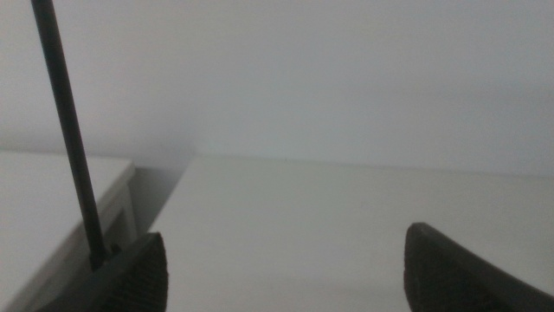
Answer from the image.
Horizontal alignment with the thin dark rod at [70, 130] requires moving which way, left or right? left
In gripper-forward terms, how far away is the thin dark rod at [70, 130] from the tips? about 33.1 cm
